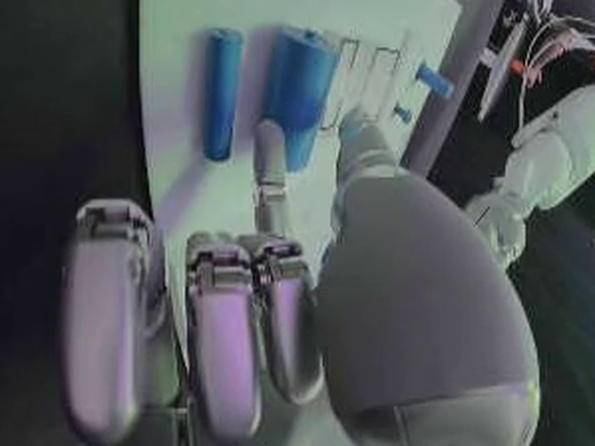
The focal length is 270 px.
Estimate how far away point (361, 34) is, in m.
0.186
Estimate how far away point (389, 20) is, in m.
0.203
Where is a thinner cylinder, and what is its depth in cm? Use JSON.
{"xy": [225, 90], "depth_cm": 10.6}
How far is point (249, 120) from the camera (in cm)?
14.9
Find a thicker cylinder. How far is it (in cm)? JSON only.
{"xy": [301, 78], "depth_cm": 12.2}
